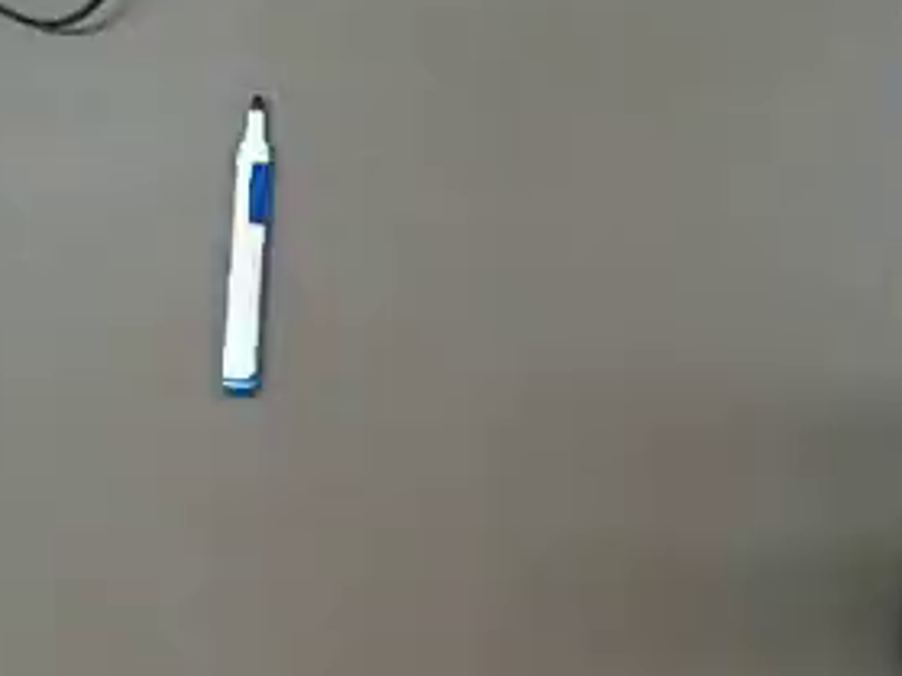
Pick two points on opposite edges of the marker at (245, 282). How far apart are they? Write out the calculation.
Real size ~ 13.6 cm
Edges: (239, 396), (257, 99)
Size in pixels = sqrt((257 - 239)**2 + (396 - 99)**2) = 298 px
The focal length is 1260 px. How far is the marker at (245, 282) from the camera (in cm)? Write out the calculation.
Depth = focal length * real size / size in pixels = 1260 * 13.6 / 298 = 57.5 cm
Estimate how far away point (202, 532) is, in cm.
59.3
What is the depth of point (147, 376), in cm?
58.7
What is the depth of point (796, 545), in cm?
59.2
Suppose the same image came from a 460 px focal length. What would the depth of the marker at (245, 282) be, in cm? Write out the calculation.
Depth = focal length * real size / size in pixels = 460 * 13.6 / 298 = 21.0 cm
